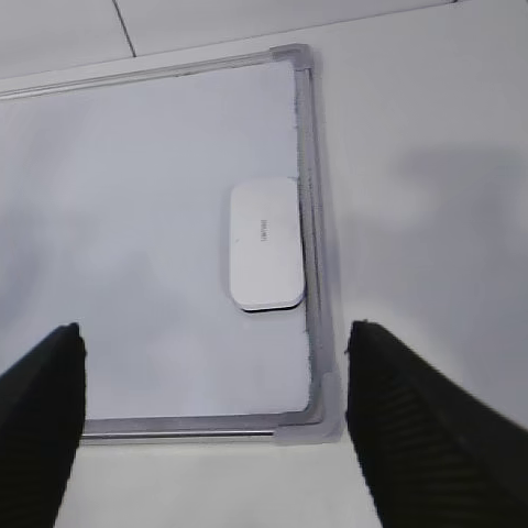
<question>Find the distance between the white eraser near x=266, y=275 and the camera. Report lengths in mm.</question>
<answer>From the lens, the white eraser near x=266, y=275 is about 442 millimetres away.</answer>
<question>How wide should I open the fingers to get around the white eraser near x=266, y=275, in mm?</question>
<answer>The true width of the white eraser near x=266, y=275 is 60 millimetres.</answer>
